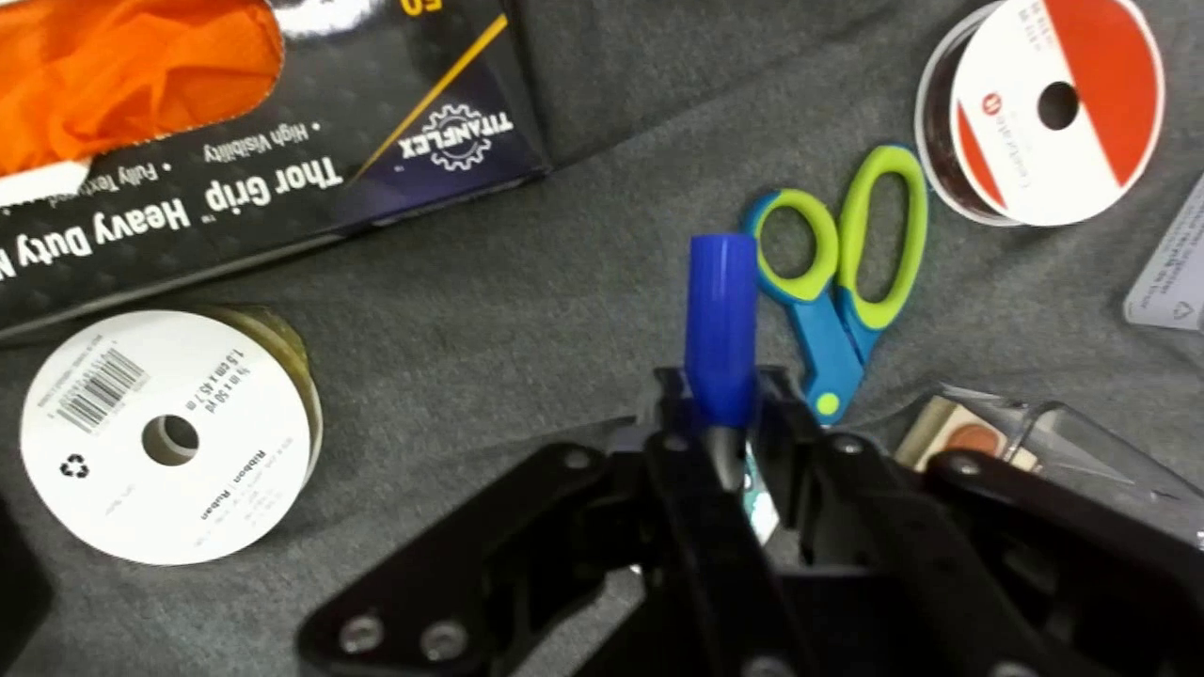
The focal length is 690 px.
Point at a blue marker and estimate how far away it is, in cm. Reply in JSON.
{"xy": [722, 315], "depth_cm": 16.8}
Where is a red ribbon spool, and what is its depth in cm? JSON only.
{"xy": [1062, 114], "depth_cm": 29.1}
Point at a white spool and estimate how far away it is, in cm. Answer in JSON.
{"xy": [168, 443], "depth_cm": 26.7}
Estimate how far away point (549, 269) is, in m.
0.290
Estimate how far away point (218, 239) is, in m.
0.216
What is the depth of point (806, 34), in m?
0.291
